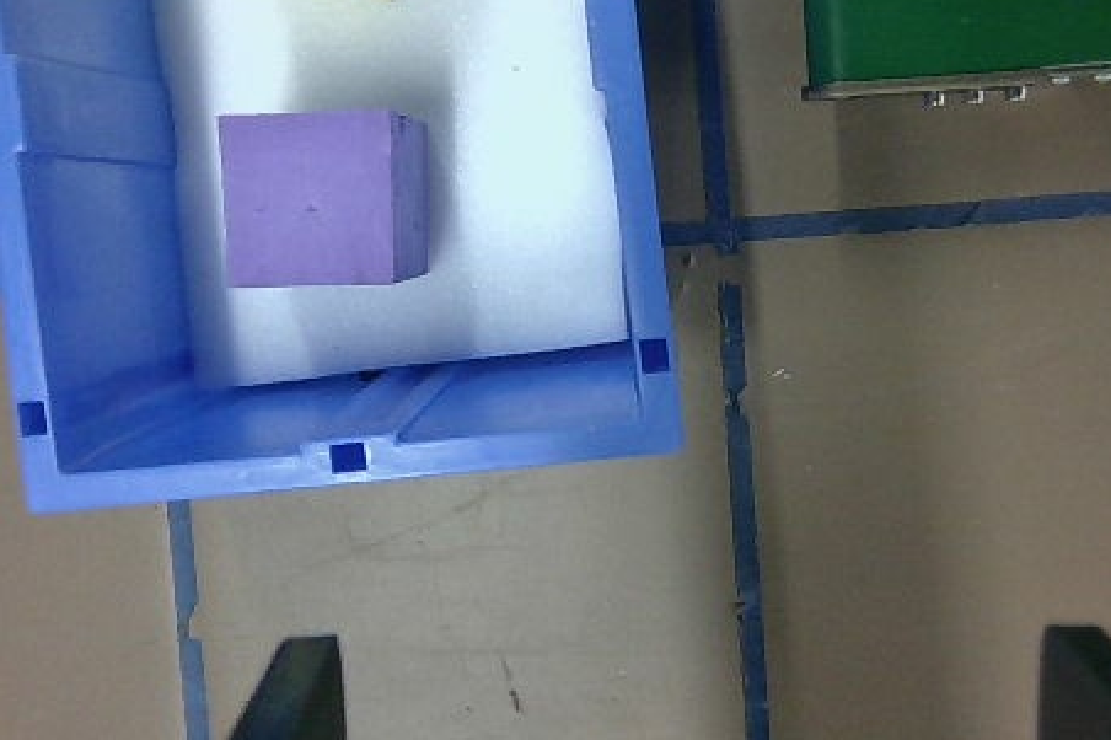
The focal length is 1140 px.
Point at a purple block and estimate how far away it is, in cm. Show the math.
Pixel: (323, 188)
Edge pixels: (322, 114), (326, 284)
Size in pixels = sqrt((326 - 322)**2 + (284 - 114)**2) = 170 px
Physical size ~ 5.7 cm
Depth = focal length * physical size / size in pixels = 1140 * 5.7 / 170 = 38.2 cm
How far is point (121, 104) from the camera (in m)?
0.403
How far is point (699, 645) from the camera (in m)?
0.476
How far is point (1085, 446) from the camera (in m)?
0.465
